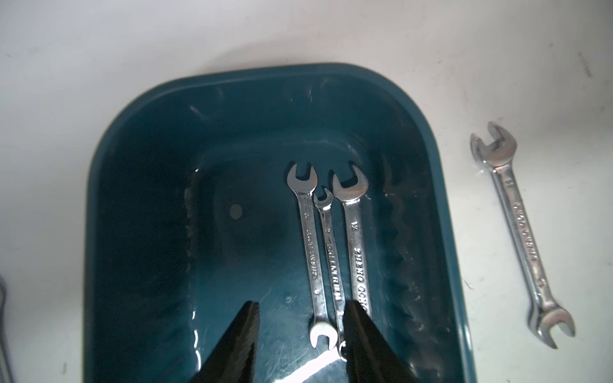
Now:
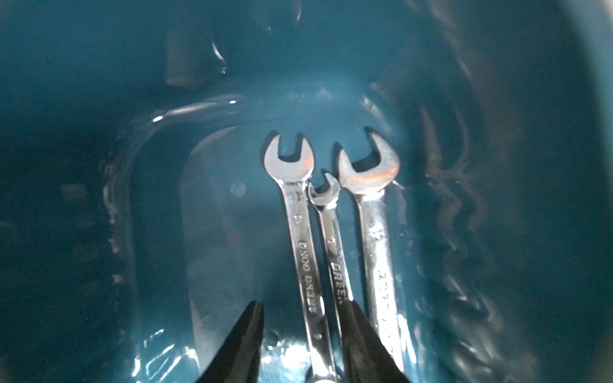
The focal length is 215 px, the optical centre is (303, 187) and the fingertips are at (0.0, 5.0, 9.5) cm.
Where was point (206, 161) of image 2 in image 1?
[248, 179]
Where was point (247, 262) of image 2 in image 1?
[272, 243]
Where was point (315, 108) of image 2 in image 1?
[318, 148]
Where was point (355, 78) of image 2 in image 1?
[342, 131]
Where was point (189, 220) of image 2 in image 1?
[235, 215]
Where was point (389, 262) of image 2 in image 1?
[362, 244]
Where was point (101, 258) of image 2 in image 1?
[180, 238]
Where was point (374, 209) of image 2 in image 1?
[354, 211]
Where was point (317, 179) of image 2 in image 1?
[319, 191]
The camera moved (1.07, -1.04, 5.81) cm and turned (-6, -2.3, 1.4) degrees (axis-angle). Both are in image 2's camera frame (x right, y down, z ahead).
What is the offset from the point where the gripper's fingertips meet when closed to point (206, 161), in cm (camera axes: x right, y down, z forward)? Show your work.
Same point in image 1: (248, 179)
Lens distortion: small
Corrected for the turn = (248, 179) rotated by (6, 2.3, -1.4) degrees = (256, 158)
Shift in x = 256 - 206 = 50 px
Pixels from centre = 256 - 303 = -47 px
Depth = (focal length * move right - pixels from centre * move ahead) / shift = (215 * 1.07 - (-47) * 5.81) / 50 = (230.05 - (-273.07)) / 50 = 503.12 / 50 = 10.1 cm
Right of the camera = (x - centre x) * depth / focal length = (206 - 303) * 10.1 / 215 = -4.6 cm
Down from the camera = (y - centre y) * depth / focal length = (161 - 187) * 10.1 / 215 = -1.2 cm
Offset = (right, down, depth) - fingertips = (-4.6, -1.2, 10.1) - (0.0, 5.0, 9.5) = (-4.6, -6.2, 0.6) cm
If I closed now, would that point be between the fingertips? no
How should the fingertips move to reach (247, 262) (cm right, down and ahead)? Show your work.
Same point in image 1: (272, 243)
Lens distortion: small
Corrected for the turn = (272, 243) rotated by (6, 2.3, -1.4) degrees = (282, 220)
Shift in y = 220 - 262 = -42 px
Pixels from centre = 220 - 187 = 33 px
Depth = (focal length * move down - pixels from centre * move ahead) / shift = (215 * (-1.04) - 33 * 5.81) / (-42) = (-223.6 - 191.73) / (-42) = -415.33 / (-42) = 9.9 cm
Right of the camera ~ -2.6 cm
Down from the camera ~ 3.2 cm
Offset = (right, down, depth) - fingertips = (-2.6, 3.2, 9.9) - (0.0, 5.0, 9.5) = (-2.6, -1.8, 0.4) cm
If I closed now, would that point be between the fingertips? maybe
